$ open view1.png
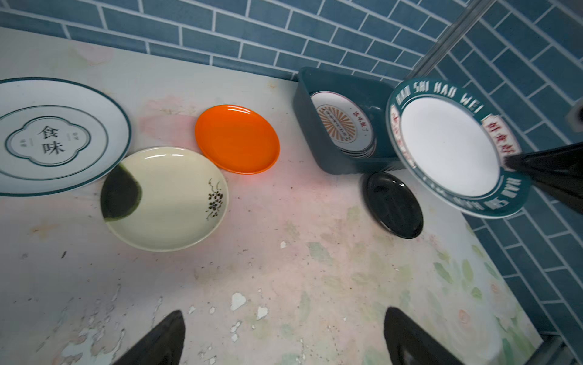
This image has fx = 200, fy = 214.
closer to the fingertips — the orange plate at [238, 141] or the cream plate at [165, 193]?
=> cream plate
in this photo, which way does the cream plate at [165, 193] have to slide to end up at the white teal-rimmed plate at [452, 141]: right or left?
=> right
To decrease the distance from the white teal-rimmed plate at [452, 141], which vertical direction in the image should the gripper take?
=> up
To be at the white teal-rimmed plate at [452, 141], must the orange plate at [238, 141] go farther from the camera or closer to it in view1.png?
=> closer
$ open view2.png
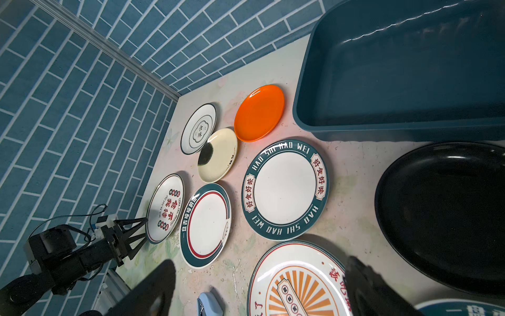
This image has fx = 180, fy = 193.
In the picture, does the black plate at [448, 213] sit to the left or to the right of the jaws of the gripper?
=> right
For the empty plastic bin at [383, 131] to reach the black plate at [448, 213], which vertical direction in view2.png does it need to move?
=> down
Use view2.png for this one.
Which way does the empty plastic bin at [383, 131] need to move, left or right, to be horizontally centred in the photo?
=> left
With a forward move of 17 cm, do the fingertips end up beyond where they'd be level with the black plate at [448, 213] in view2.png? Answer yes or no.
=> Yes.
